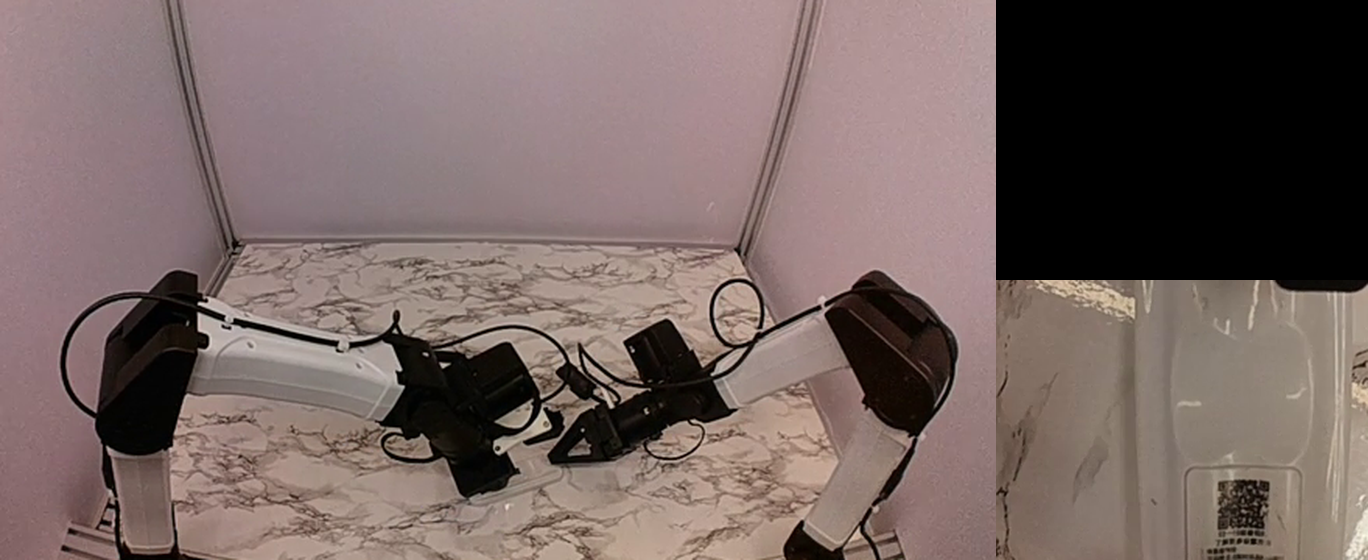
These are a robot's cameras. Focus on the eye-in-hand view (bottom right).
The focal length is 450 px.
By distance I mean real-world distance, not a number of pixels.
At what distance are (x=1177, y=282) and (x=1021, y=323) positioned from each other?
0.052 meters

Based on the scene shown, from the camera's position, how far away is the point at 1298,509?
0.090 meters

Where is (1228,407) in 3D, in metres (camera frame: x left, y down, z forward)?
(-0.010, -0.003, 0.091)

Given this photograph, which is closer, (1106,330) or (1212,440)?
(1212,440)

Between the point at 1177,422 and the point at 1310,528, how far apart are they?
1.46 inches

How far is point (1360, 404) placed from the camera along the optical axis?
0.351ft

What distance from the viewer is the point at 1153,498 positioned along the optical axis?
10.0cm

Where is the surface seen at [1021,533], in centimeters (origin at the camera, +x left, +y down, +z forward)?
(4.9, 3.4, 12.7)

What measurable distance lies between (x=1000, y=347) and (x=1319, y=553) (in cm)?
10.6

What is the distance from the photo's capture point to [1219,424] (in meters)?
0.091

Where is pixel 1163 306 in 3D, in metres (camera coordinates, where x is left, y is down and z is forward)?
(0.004, -0.023, 0.091)

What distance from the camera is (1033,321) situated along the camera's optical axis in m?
0.117

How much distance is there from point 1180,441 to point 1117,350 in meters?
0.035

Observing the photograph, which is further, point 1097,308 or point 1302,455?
point 1097,308

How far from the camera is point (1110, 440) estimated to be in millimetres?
118

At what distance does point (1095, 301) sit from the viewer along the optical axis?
11.3 centimetres

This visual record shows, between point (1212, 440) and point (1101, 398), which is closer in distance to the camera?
point (1212, 440)

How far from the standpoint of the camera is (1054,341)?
4.58 inches

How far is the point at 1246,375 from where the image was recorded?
89mm

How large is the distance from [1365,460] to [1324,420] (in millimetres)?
28

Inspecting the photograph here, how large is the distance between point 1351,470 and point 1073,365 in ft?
0.258
